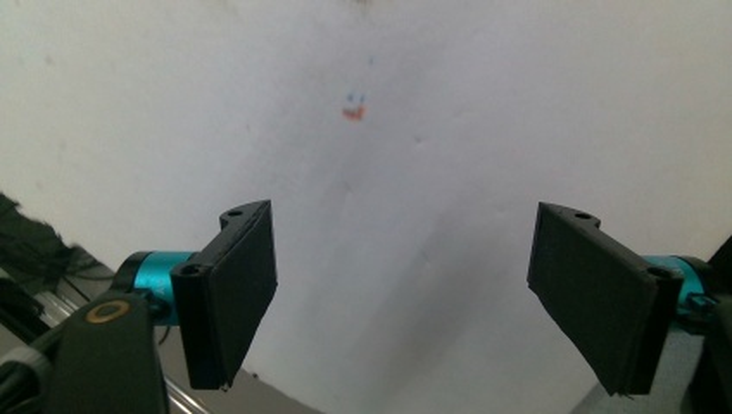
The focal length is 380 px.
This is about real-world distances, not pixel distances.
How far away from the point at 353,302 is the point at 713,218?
0.143 metres

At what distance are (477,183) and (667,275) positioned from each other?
0.087 metres

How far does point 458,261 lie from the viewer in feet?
0.512

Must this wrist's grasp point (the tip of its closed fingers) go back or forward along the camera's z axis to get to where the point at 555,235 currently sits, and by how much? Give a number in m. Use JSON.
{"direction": "back", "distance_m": 0.019}

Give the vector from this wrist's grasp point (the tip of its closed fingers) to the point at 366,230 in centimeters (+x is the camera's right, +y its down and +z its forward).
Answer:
(-1.0, 0.4, 5.0)

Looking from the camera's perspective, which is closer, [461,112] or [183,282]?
[183,282]

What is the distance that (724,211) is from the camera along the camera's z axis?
0.444 ft

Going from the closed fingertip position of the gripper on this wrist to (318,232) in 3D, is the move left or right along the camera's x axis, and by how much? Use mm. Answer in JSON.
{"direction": "left", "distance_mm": 31}

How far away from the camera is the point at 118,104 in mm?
178

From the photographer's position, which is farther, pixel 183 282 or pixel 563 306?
pixel 563 306

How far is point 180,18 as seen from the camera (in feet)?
0.546

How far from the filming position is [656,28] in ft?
0.429

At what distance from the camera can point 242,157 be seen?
0.169m

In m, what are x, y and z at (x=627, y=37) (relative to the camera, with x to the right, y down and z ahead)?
(0.095, -0.061, 0.133)

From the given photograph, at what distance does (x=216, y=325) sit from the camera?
6.8 centimetres

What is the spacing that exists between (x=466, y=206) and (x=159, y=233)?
147mm

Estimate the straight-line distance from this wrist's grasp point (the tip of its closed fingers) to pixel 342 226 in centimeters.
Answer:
5.5

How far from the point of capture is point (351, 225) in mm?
163

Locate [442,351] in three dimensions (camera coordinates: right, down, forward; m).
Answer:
(0.035, 0.064, 0.164)

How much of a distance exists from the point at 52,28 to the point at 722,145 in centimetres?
29.0

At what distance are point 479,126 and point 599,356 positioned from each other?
0.095 metres

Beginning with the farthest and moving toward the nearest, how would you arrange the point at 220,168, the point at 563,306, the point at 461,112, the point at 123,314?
the point at 220,168 → the point at 461,112 → the point at 563,306 → the point at 123,314

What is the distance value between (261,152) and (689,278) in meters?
0.150

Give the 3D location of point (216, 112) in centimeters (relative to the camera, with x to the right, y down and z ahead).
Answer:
(-6.7, -4.2, 16.8)

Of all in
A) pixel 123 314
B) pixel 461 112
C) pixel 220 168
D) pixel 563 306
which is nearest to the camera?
pixel 123 314

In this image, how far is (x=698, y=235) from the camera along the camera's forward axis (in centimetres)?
13.8

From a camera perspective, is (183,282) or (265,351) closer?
(183,282)
